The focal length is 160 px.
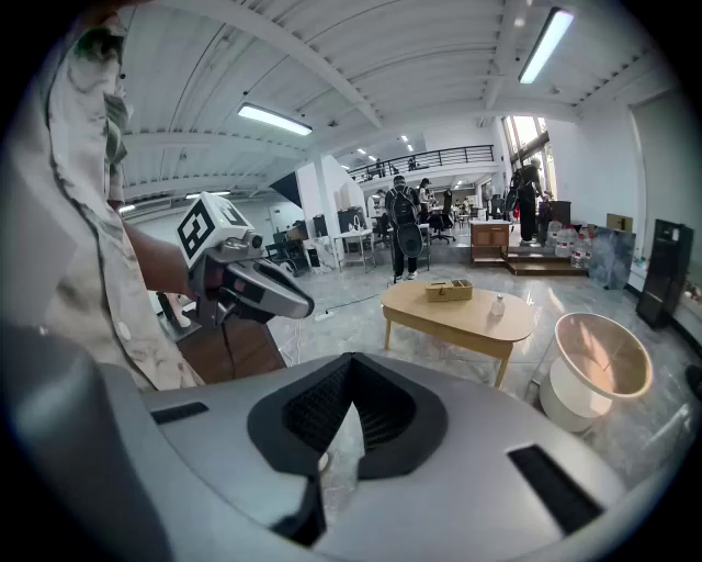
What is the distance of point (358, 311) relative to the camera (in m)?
2.134

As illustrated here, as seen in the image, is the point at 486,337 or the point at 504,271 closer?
the point at 486,337

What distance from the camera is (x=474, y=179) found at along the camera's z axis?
21.697 ft

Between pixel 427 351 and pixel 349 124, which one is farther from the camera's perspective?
pixel 349 124

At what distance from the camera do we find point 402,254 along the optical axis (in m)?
2.808

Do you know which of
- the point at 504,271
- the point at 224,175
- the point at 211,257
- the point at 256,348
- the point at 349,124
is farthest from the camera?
the point at 224,175

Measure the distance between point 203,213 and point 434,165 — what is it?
966.8cm

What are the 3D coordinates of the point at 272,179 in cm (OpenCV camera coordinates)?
(-247.4, -285.0, 434.0)

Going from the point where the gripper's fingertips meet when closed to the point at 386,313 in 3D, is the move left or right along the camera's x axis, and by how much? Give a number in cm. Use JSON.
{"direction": "right", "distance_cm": 25.1}

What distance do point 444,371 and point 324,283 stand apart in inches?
104.65

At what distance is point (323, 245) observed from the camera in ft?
12.796

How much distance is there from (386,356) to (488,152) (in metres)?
9.909

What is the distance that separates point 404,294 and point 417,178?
27.242 ft

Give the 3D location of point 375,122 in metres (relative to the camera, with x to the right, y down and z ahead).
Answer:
(0.395, -2.822, 2.454)

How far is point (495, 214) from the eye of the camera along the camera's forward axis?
5.321 metres

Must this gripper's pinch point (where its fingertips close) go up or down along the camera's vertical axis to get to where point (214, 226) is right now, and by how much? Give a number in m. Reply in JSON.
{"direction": "up", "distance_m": 0.110}

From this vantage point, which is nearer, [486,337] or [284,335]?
[486,337]

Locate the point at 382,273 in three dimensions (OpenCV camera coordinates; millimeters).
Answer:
(552, 1, 3267)

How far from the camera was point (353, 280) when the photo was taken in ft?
10.519

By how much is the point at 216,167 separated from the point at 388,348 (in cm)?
507.0

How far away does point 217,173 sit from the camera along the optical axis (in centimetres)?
318.8

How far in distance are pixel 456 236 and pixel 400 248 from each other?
8.149ft

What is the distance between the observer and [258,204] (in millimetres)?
5643

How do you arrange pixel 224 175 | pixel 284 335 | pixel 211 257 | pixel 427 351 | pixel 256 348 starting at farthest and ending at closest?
pixel 224 175, pixel 284 335, pixel 427 351, pixel 256 348, pixel 211 257

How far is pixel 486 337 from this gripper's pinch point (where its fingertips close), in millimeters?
946

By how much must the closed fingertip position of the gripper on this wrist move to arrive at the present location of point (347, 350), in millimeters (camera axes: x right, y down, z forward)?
(-62, 676, 1383)

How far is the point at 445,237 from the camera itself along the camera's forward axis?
3.573 metres
